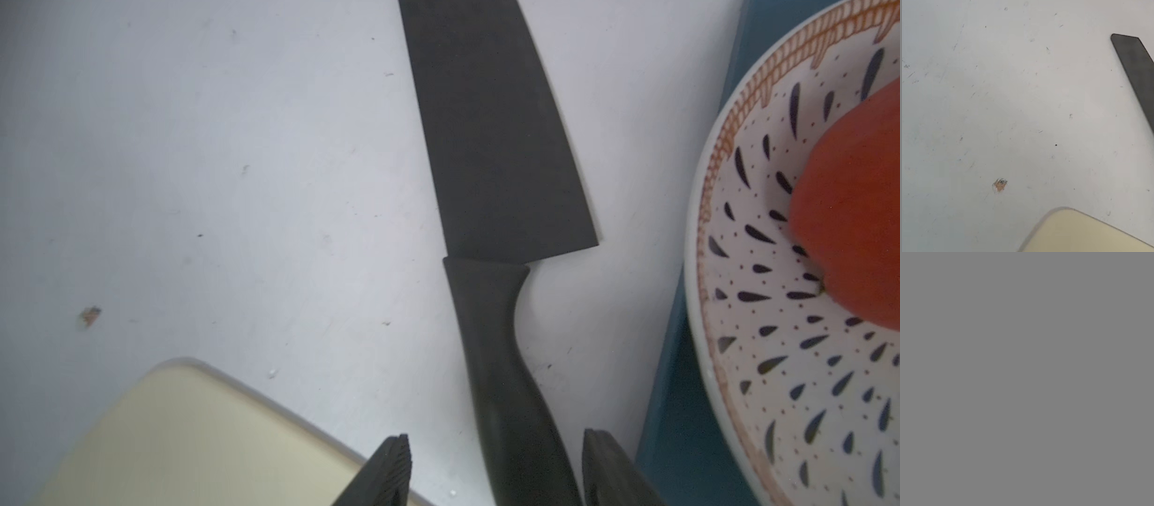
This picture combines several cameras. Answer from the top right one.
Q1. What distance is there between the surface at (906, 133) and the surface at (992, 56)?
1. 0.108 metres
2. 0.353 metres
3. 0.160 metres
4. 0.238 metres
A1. 1.

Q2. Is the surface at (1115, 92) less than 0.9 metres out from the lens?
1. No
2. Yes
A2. 2.

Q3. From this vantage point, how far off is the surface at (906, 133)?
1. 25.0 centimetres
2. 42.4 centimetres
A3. 1.

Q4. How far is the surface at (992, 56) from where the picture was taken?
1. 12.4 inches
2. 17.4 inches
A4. 1.

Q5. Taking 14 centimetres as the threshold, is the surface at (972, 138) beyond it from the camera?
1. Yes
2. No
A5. 1.

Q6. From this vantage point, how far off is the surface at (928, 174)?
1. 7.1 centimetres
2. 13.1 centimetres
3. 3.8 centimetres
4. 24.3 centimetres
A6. 4.

